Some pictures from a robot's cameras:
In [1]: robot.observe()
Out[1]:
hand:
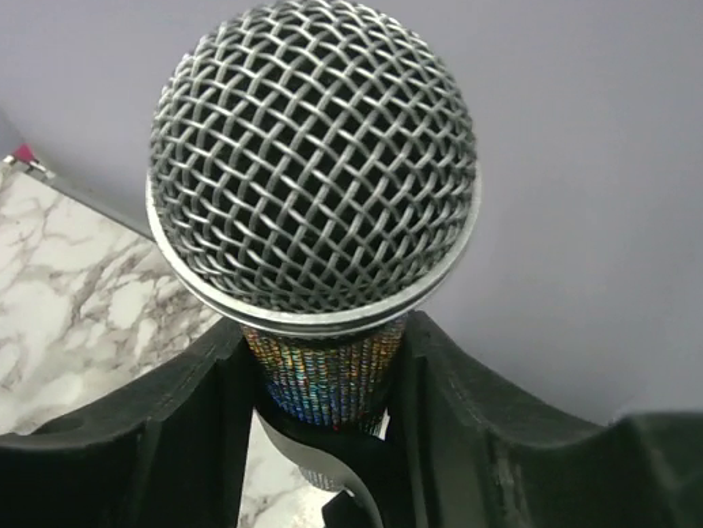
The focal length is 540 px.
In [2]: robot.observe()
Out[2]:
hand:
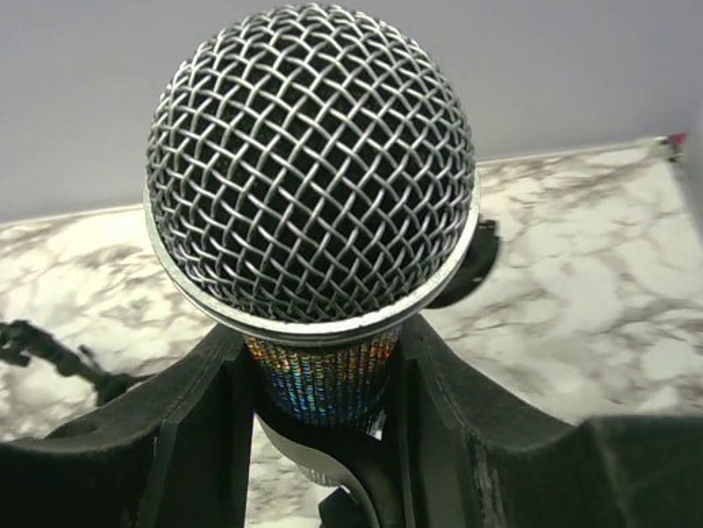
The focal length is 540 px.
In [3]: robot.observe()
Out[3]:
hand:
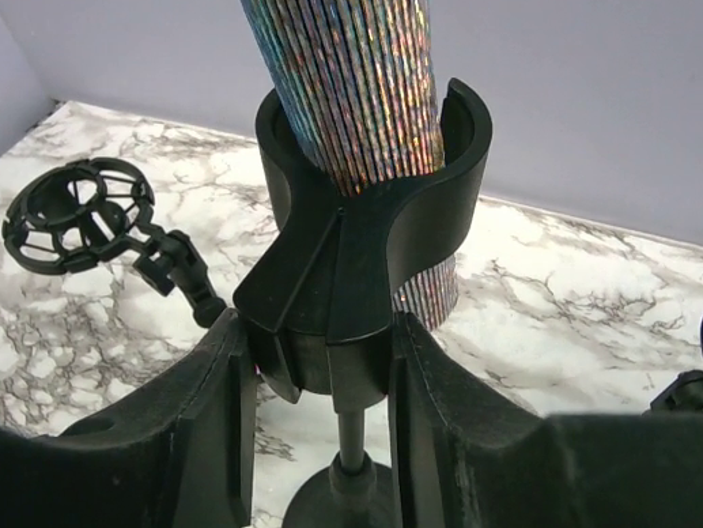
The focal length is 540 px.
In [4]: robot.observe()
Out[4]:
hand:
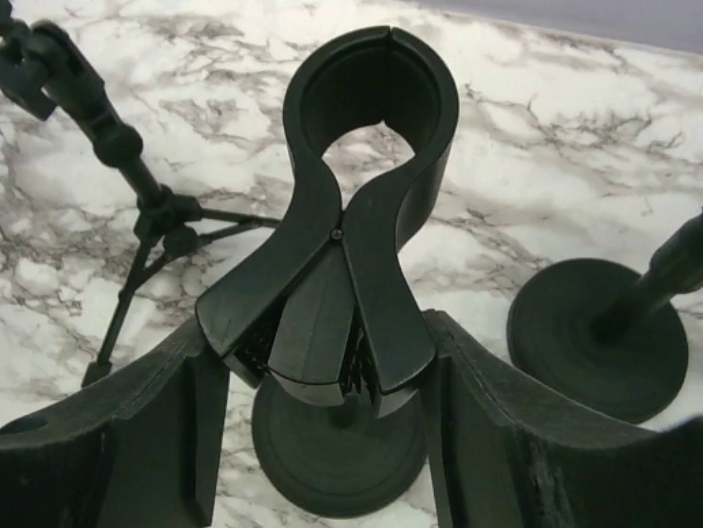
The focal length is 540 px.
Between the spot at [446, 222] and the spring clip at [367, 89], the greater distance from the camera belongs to the spot at [446, 222].
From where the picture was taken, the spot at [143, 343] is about 0.357m away.
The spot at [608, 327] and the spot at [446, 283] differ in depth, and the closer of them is the spot at [608, 327].
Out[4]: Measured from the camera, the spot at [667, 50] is 0.449m away.
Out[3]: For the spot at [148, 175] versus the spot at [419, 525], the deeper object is the spot at [148, 175].
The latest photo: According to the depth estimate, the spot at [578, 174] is 0.400m from the camera.
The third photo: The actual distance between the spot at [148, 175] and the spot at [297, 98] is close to 0.577m.
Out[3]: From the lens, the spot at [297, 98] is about 0.124m away.
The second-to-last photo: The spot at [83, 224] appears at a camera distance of 0.325m.
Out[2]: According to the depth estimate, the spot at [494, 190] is 0.651m from the camera.
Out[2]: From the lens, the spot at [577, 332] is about 0.536m away.
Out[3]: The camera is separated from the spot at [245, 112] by 0.655m.
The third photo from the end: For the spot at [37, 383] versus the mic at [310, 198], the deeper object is the spot at [37, 383].
